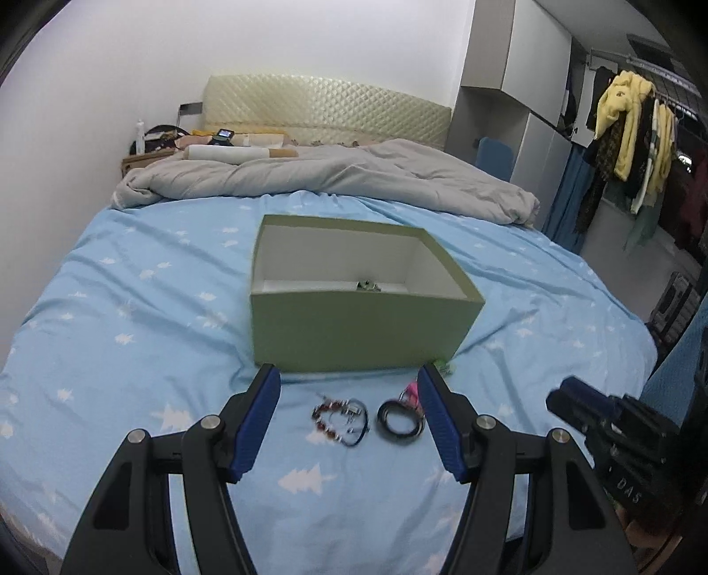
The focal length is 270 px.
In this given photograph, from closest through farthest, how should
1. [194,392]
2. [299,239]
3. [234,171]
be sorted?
1. [194,392]
2. [299,239]
3. [234,171]

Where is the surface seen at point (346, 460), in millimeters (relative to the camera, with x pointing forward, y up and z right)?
(215, -148, -2)

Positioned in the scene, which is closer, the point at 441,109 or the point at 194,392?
the point at 194,392

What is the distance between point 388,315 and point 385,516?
0.188 m

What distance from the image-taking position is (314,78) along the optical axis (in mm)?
1337

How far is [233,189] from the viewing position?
2.176 feet

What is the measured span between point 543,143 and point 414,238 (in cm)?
210.9

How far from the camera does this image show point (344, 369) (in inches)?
11.49

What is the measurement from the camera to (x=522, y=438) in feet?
0.217

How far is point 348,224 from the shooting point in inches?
14.87

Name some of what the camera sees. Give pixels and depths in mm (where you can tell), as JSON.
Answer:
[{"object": "chain", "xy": [409, 392]}, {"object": "black ring", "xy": [401, 418]}, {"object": "open green box", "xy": [354, 327], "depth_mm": 259}, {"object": "red beaded bracelet", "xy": [339, 418]}, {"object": "grey duvet", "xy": [336, 177], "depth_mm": 762}, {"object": "blue star-print bedsheet", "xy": [133, 319], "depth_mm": 290}]

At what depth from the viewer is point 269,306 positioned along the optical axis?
8.78 inches

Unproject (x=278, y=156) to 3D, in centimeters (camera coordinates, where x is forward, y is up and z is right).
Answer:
(89.2, 52.0, -25.7)

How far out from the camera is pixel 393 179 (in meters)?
0.790

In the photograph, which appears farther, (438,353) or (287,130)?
(287,130)

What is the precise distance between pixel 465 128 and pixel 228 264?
217.4 cm

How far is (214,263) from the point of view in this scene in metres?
0.416

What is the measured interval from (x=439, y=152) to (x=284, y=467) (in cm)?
144.5
